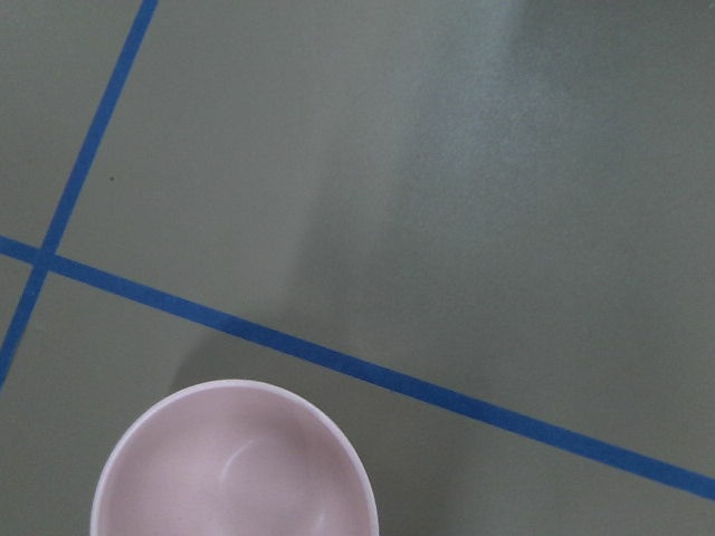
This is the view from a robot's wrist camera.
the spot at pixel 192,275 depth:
29 cm
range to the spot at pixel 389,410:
27 cm
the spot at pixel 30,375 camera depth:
29 cm
